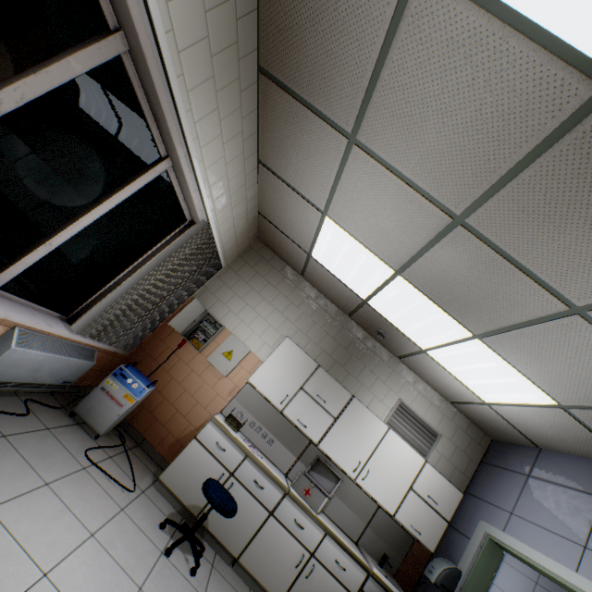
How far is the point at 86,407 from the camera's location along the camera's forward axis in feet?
10.3

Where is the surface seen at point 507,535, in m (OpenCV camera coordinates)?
(2.32, 2.62, 3.25)

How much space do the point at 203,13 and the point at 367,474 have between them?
458cm

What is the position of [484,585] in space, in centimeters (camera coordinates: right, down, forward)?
(208, 320, 326)

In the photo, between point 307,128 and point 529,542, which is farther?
point 529,542

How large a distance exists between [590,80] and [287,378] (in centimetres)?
364

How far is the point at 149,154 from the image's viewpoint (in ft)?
7.81

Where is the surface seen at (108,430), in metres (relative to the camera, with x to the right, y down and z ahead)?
(-2.03, 1.46, 3.20)

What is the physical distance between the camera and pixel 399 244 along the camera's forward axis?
9.06 feet

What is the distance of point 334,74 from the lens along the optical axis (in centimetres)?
199

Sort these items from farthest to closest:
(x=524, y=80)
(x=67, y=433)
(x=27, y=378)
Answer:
(x=67, y=433) > (x=27, y=378) > (x=524, y=80)

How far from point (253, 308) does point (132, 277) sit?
2.00 m

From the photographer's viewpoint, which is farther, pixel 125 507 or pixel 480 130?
pixel 125 507

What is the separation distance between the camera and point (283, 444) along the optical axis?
4074 millimetres

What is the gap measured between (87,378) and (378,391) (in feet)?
13.0

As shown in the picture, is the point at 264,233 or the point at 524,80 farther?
the point at 264,233

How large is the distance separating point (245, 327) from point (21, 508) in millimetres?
2953

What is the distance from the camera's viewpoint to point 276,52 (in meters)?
2.17

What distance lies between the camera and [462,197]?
200 centimetres

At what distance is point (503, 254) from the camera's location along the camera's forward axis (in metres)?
2.12

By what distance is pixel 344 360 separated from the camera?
4.55 metres

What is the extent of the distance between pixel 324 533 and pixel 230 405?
1.86 m

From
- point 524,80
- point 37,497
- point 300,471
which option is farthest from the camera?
point 300,471
